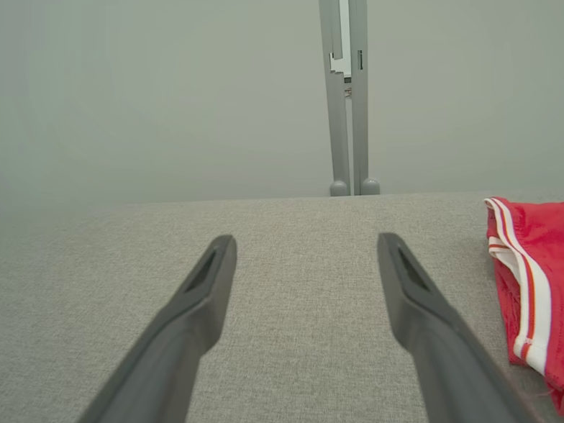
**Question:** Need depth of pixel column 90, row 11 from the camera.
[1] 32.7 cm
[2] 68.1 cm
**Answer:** 2

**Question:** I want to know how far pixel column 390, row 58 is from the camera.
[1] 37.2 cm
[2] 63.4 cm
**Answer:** 2

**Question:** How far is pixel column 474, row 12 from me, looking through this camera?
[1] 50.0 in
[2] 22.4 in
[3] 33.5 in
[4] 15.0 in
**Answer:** 2

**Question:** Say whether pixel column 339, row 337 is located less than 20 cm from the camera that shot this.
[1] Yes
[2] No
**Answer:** 2

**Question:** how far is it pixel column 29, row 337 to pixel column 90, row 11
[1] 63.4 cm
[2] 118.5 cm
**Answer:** 1

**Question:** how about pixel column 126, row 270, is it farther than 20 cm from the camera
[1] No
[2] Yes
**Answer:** 2

